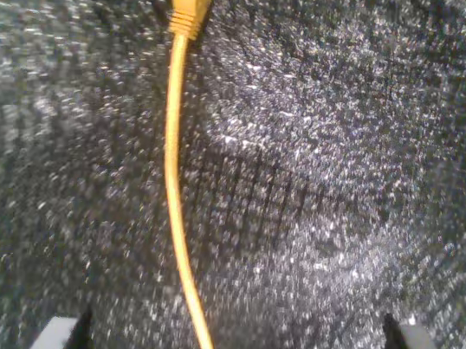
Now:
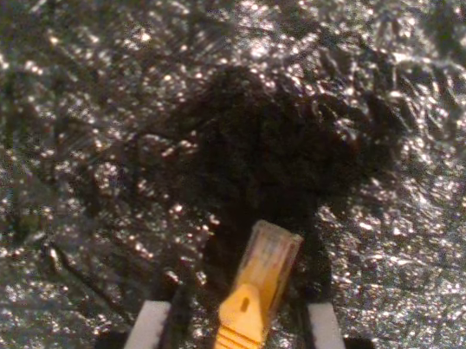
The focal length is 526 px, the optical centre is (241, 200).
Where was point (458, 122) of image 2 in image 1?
out of view
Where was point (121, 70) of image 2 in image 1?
out of view
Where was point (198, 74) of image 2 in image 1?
out of view
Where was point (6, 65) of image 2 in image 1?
out of view
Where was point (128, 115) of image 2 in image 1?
out of view
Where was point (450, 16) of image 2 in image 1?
out of view
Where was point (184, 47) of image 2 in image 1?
out of view
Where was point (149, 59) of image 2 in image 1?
out of view
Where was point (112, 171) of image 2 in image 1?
out of view
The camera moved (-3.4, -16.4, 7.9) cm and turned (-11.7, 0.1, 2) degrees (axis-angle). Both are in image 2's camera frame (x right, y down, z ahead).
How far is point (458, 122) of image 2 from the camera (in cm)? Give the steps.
In image 1: out of view, so can't triangulate
Depth ~ 12.7 cm
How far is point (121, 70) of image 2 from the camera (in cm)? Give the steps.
In image 1: out of view, so can't triangulate
Depth ~ 11.5 cm
